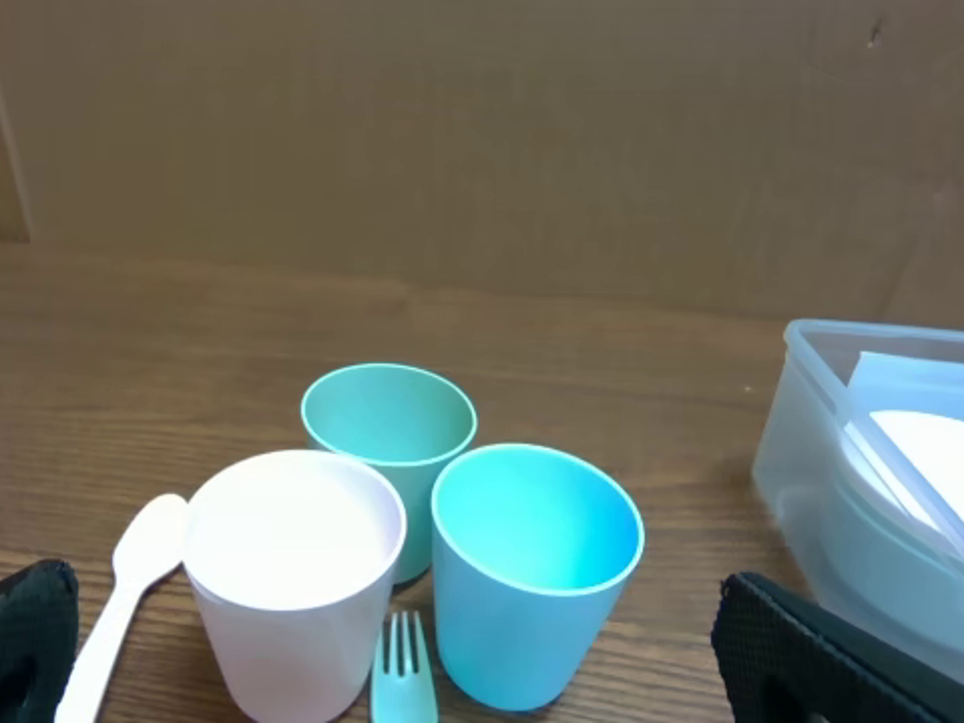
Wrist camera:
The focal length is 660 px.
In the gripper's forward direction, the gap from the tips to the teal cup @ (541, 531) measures 14.8 centimetres.
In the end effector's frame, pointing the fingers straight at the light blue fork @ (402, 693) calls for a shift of 0.1 centimetres right and 15.6 centimetres down.
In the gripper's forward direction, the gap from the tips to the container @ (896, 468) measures 13.7 centimetres.
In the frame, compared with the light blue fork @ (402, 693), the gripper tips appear higher.
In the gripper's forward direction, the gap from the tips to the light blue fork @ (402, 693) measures 10.1 centimetres.
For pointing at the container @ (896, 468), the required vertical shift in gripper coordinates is down.
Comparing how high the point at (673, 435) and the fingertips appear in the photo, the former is higher.
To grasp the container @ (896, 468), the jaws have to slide right.
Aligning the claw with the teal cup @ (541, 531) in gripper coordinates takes 6.0 centimetres right and 11.4 centimetres down.
